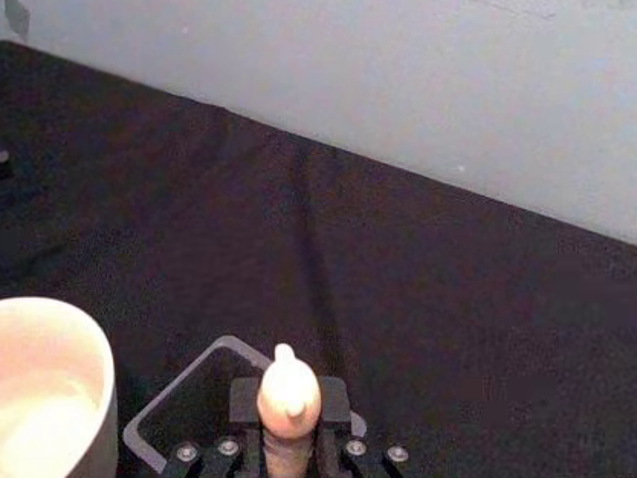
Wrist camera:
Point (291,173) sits 49.5 cm from the camera.
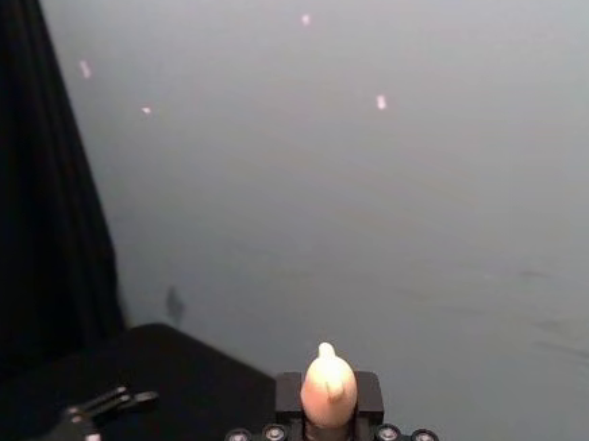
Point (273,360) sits 71.6 cm from the camera.
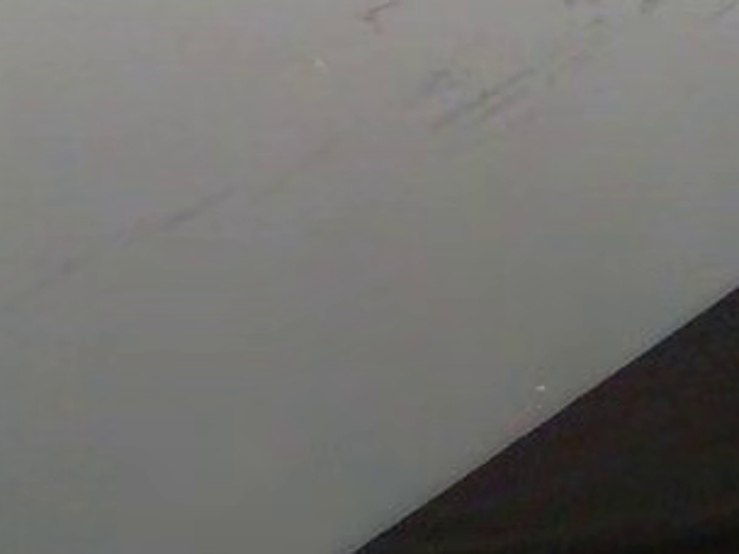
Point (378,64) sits 38.7 cm from the camera.
